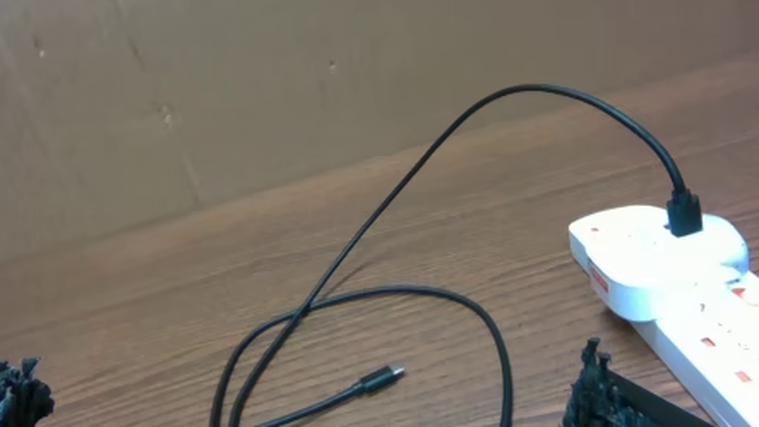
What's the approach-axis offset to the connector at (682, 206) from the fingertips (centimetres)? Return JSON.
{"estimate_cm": 17.7}
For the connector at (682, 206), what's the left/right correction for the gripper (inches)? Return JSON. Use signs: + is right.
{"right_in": 7.4}
